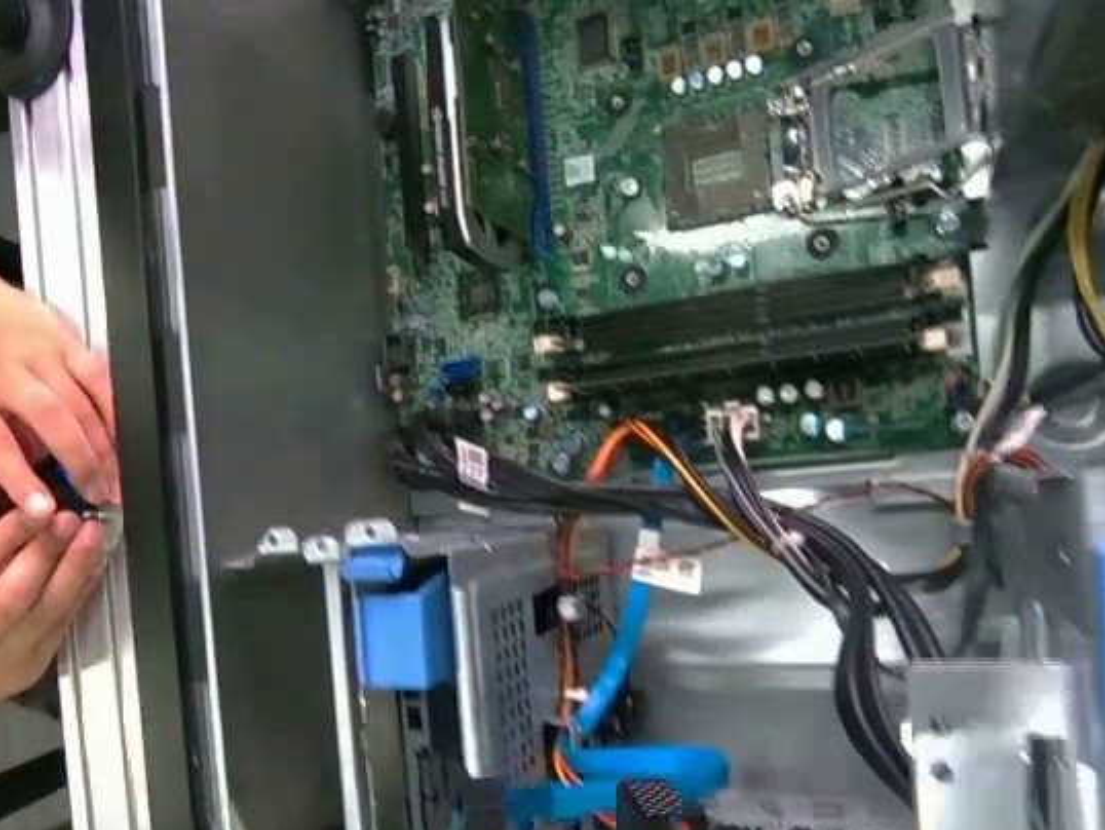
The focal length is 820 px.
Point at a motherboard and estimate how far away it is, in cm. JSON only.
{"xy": [674, 214], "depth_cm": 33.1}
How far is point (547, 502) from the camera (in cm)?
29.4
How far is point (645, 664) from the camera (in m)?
0.362
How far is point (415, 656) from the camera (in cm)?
22.9
